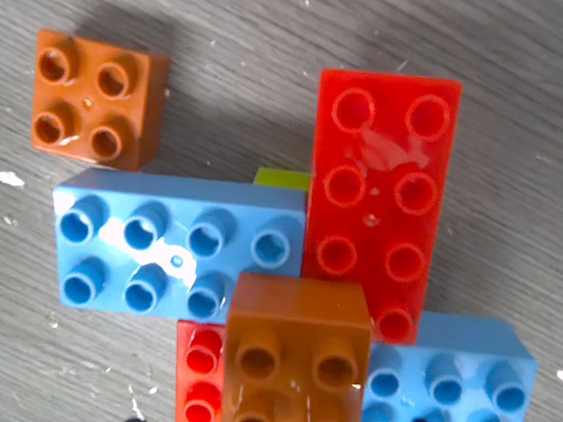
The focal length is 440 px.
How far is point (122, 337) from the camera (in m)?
0.165
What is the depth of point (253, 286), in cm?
10.1
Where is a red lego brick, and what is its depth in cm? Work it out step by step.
Pixel: (387, 117)
Edges: (308, 197), (438, 214)
Size in the image = √((438 − 308)² + (214 − 197)²) = 131 px
Real size ≈ 3.0 cm
Distance = focal length × real size ÷ size in the image = 440 × 3.0 ÷ 131 = 10.1 cm
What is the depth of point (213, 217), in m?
0.105
